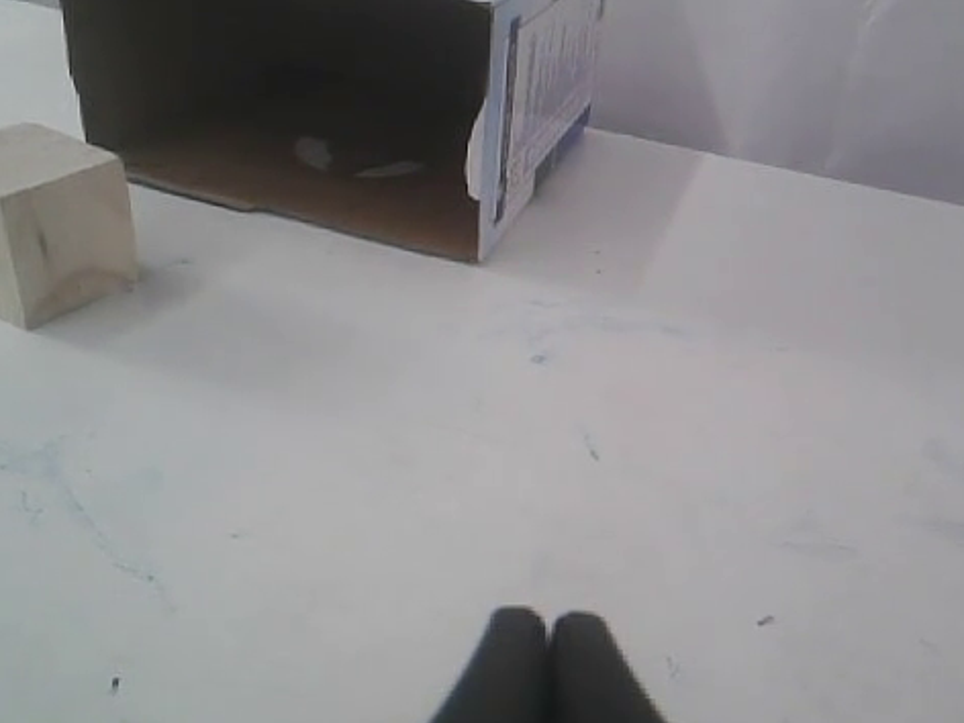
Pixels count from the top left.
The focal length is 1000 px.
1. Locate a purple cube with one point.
Not in this picture
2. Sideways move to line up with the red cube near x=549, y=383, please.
Not in frame
3. Point to a cube, then give the depth in centimeters.
x=23, y=221, 42.2 cm
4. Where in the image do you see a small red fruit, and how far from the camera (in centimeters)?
Small red fruit not found
